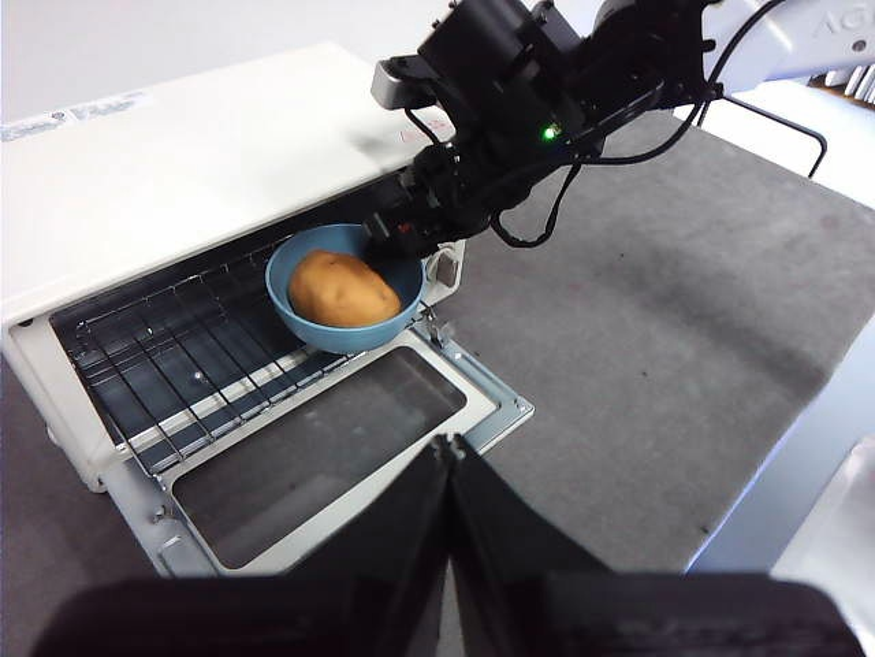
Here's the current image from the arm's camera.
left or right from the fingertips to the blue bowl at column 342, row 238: left
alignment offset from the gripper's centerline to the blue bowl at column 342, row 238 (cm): 9 to the left, then 4 down
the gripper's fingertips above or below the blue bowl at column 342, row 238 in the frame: below
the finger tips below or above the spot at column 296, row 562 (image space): above
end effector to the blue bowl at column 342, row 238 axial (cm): 40
